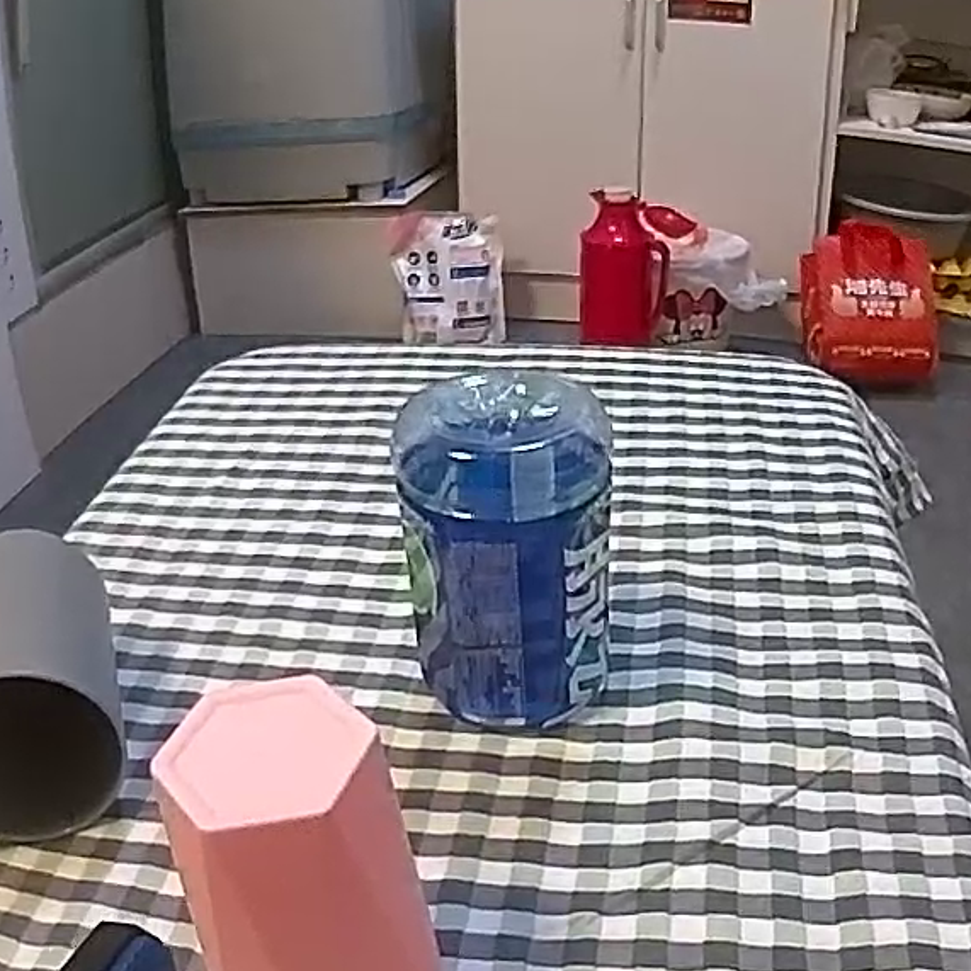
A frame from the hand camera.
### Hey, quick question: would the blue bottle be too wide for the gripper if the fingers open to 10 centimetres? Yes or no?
no

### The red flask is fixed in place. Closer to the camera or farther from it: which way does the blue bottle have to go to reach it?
farther

